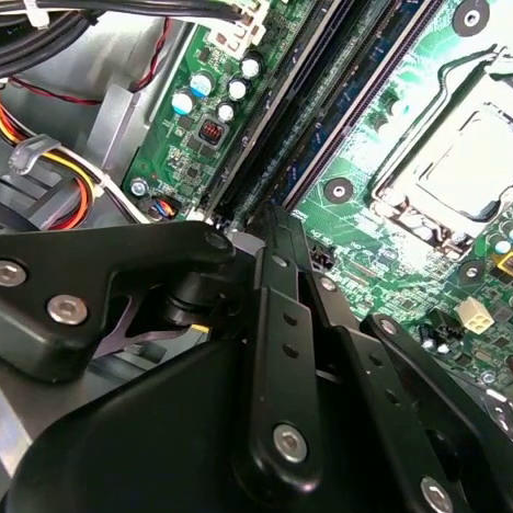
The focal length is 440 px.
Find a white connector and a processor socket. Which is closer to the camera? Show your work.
White connector: at (475, 315), depth ≈ 19.9 cm
Processor socket: at (487, 137), depth ≈ 16.3 cm
Comparison: 16.3 < 19.9
Closer to the camera: processor socket
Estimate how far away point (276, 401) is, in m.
0.070
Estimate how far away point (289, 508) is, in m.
0.061
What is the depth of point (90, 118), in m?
0.189
